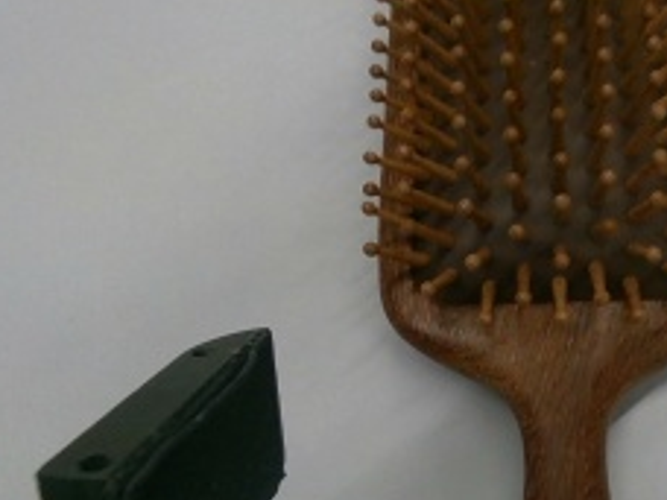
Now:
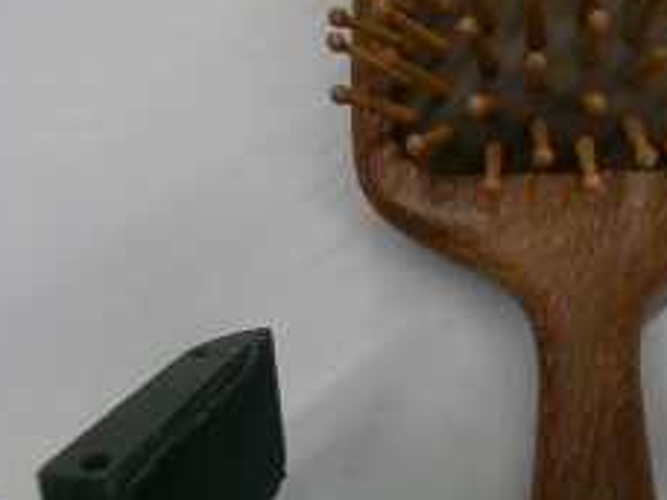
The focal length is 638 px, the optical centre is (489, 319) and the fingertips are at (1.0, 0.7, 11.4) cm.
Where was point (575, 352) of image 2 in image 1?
[553, 447]
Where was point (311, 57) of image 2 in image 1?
[348, 213]
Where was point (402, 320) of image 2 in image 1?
[415, 417]
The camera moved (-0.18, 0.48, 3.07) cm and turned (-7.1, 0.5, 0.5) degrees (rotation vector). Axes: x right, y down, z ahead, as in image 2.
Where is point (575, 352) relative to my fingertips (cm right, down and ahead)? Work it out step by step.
Same point in image 1: (553, 447)
Lens distortion: small
Without the rotation = (553, 447) rotated by (7.1, -0.5, -0.5) degrees = (547, 366)
Parallax in x = 547 - 575 = -28 px
Pixels from centre = 547 - 489 = 58 px
Depth = (focal length * move right - pixels from centre * move ahead) / parallax = (638 * (-0.18) - 58 * 3.07) / (-28) = (-114.84 - 178.06) / (-28) = -292.9 / (-28) = 10.5 cm
Right of the camera = (x - centre x) * depth / focal length = (575 - 489) * 10.5 / 638 = 1.4 cm
Down from the camera = (y - centre y) * depth / focal length = (352 - 319) * 10.5 / 638 = 0.5 cm
From the fingertips = (right, down, depth) - fingertips = (1.4, 0.5, 10.5) - (1.0, 0.7, 11.4) = (0.4, -0.2, -0.9) cm
Is that point where the fingertips would close? yes
